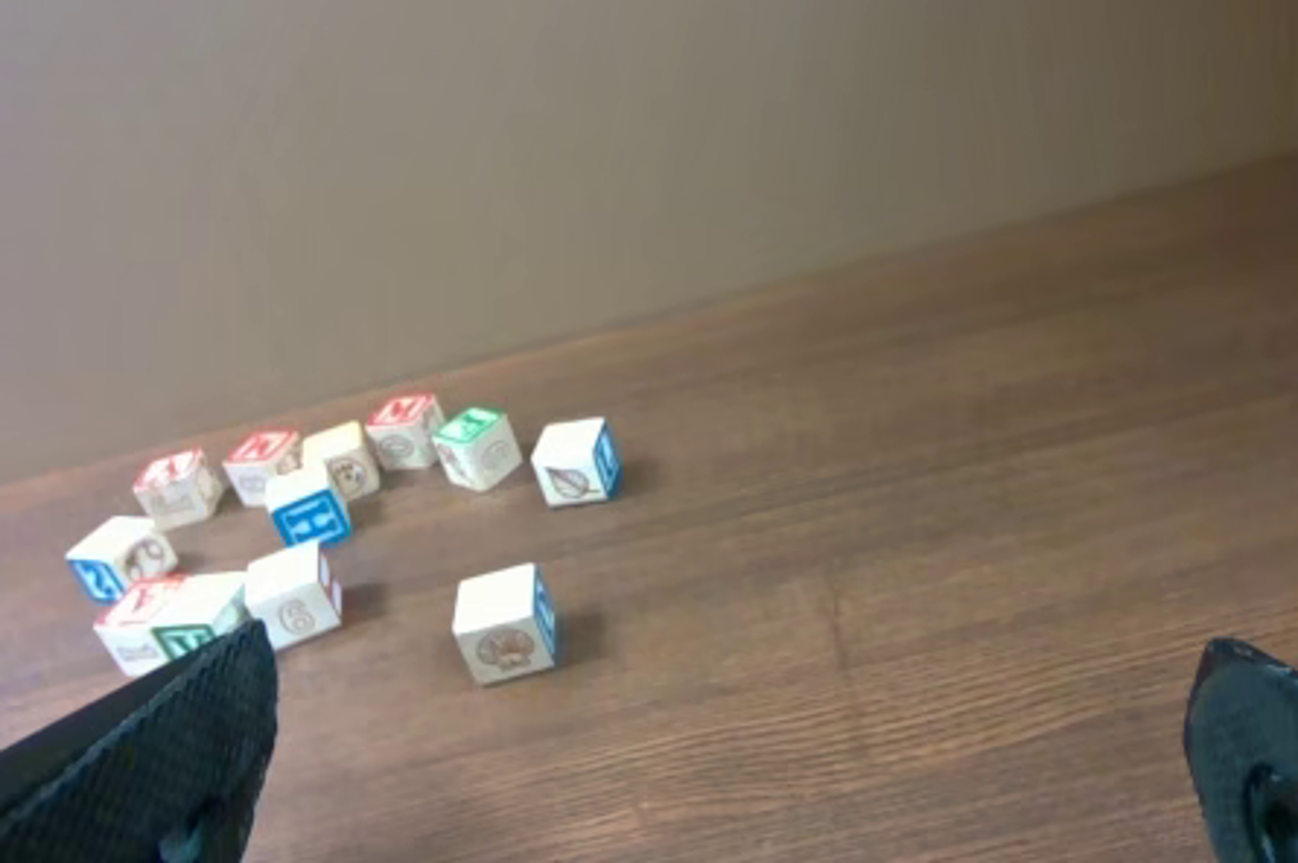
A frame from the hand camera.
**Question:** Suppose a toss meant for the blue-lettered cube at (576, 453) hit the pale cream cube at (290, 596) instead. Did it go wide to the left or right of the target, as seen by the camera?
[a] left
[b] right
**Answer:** a

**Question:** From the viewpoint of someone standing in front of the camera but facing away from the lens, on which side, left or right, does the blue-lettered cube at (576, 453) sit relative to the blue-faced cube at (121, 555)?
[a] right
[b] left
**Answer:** a

